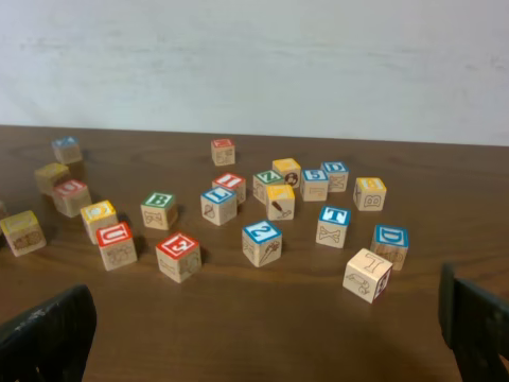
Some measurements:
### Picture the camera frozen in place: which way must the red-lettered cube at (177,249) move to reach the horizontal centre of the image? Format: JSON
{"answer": "right"}

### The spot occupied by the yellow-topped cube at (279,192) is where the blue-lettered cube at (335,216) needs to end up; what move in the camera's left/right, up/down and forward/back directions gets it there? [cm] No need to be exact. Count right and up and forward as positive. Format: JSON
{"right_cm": -6, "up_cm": 3, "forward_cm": 4}

